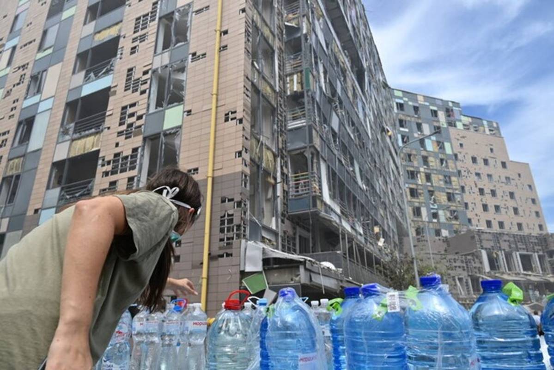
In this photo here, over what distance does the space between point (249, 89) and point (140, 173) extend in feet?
15.6

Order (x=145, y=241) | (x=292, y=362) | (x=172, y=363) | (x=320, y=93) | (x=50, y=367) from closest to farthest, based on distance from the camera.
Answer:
(x=50, y=367) → (x=145, y=241) → (x=292, y=362) → (x=172, y=363) → (x=320, y=93)

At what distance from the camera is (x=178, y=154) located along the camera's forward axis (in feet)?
38.6

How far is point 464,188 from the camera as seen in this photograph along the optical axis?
4844 centimetres

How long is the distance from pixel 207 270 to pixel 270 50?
959cm

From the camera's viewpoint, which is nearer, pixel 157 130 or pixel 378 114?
pixel 157 130

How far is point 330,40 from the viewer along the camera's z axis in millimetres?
20172

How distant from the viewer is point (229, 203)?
33.4ft

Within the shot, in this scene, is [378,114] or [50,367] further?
[378,114]

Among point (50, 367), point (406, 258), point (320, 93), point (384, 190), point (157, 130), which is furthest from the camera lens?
point (384, 190)

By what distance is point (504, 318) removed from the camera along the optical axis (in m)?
2.08

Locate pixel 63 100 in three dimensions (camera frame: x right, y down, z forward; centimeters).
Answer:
(-974, -388, 1616)

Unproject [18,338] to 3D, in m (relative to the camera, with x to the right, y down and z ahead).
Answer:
(-0.93, 0.55, 1.28)

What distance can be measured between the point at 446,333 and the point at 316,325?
75 centimetres

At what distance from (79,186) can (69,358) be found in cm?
1455

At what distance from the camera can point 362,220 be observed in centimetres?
1914

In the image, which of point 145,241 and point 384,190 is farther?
point 384,190

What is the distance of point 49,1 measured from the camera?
2003cm

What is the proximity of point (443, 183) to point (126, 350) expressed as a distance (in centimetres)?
4969

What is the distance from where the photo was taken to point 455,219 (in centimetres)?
4459

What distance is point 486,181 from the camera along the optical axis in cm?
5006

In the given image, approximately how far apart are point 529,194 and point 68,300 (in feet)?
204

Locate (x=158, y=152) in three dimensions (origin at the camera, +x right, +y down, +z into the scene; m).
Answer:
(-4.24, -1.17, 12.66)
